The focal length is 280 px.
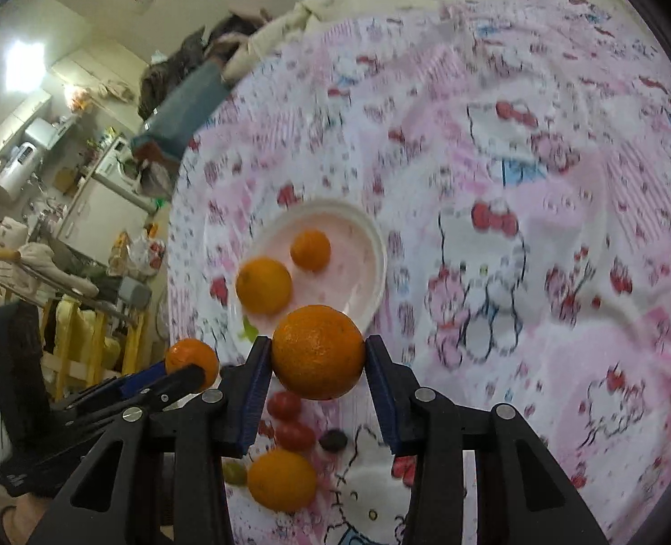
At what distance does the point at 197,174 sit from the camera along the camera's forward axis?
45.9cm

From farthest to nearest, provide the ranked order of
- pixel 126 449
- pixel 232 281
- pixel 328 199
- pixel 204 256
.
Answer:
pixel 204 256 → pixel 232 281 → pixel 328 199 → pixel 126 449

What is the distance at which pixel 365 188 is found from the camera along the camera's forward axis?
311mm

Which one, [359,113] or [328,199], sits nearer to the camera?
[328,199]

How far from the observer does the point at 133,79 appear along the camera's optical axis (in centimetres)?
188.5

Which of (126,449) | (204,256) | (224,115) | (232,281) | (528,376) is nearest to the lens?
(126,449)

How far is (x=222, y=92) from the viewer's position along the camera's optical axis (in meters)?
0.62

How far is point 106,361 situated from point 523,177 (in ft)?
6.48

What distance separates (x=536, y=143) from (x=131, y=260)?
2178 millimetres

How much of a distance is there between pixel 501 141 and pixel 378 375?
281 millimetres

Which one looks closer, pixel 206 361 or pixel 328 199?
pixel 206 361

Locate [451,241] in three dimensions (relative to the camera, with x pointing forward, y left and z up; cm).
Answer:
(22.8, -10.2, 2.7)

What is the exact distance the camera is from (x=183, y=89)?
0.50 m

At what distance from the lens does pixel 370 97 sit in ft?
1.24

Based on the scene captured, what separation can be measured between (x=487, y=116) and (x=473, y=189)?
0.390 ft

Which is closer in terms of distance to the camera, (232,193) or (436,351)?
(436,351)

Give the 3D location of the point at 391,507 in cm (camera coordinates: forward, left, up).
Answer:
(15.0, -4.6, -17.6)

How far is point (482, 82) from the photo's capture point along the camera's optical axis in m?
0.27

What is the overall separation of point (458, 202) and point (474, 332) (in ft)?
0.40

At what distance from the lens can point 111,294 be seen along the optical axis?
168.1 cm

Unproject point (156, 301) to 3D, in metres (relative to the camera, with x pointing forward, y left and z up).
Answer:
(1.530, 1.154, -0.189)

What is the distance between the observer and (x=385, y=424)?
0.248ft

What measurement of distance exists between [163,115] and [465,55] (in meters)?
0.57
